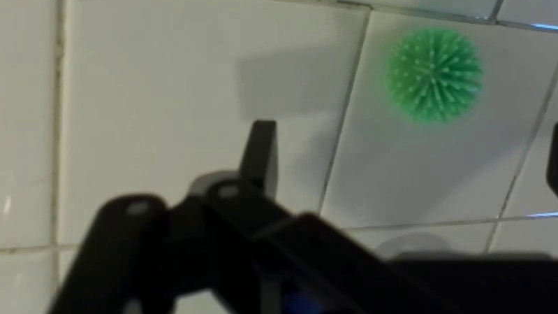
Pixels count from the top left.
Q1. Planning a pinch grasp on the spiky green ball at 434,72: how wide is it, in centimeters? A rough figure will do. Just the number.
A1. 4

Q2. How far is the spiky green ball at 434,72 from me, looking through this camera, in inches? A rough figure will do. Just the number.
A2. 8

